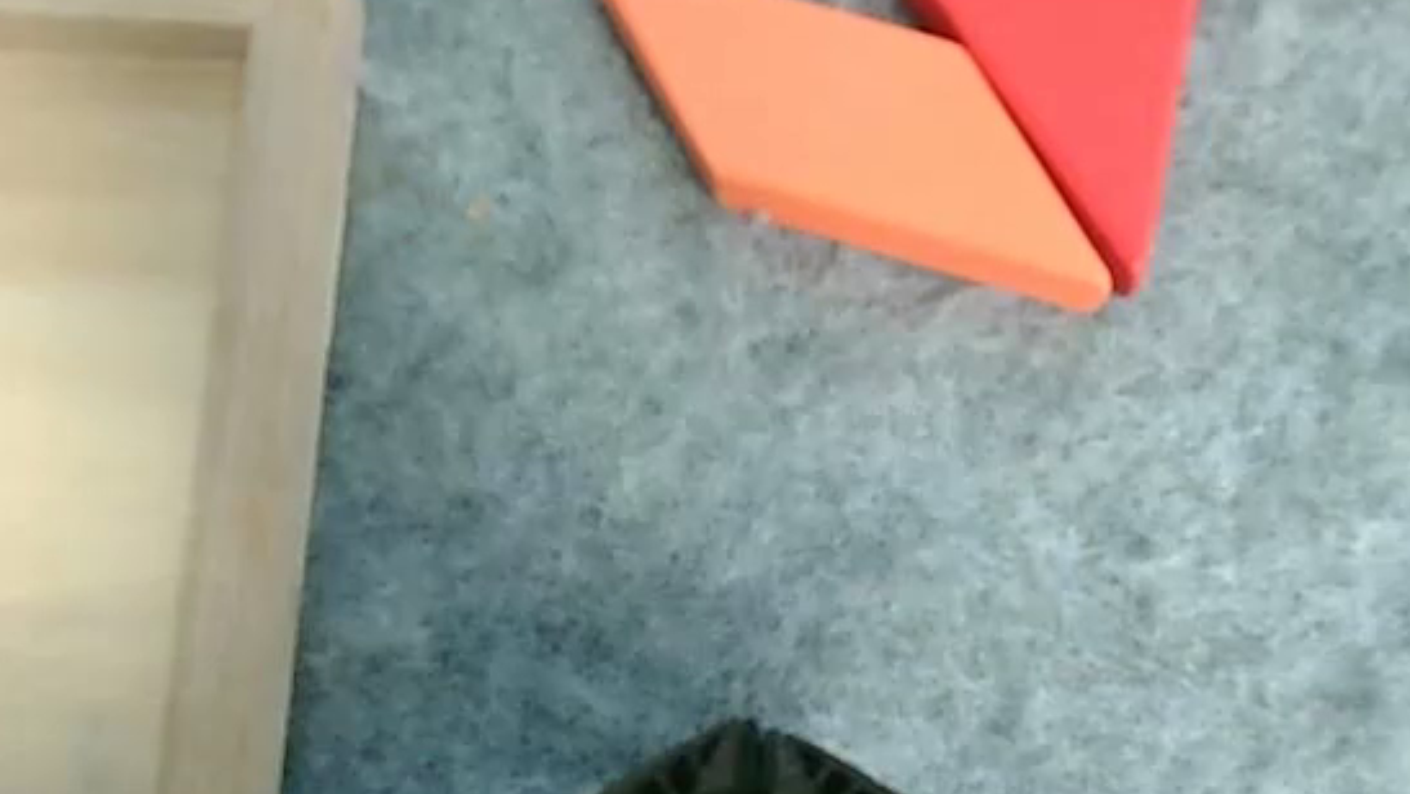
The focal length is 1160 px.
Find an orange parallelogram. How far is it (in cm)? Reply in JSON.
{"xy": [857, 127], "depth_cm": 13.7}
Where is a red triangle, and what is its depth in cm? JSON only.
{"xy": [1076, 11], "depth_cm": 14.1}
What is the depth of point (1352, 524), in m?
0.14
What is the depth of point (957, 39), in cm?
14.2
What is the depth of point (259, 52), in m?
0.14
